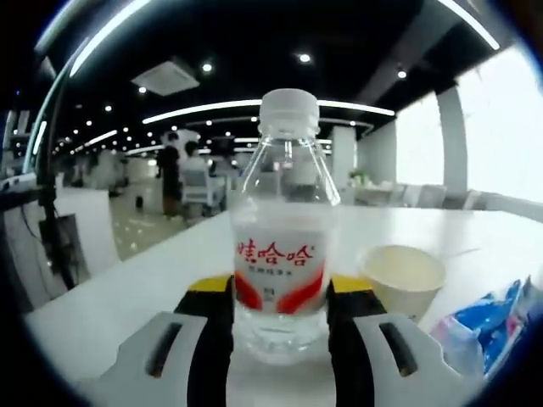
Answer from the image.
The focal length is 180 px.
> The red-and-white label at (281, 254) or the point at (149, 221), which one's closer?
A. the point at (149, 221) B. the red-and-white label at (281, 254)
B
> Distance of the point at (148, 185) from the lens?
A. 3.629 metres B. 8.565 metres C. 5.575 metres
A
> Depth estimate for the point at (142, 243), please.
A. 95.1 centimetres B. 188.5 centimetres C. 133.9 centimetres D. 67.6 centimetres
B
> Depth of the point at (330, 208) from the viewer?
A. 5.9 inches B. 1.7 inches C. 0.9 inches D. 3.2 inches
D
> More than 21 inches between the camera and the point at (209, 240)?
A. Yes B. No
B
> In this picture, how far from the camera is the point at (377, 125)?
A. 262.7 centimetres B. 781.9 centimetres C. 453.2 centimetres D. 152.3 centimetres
C
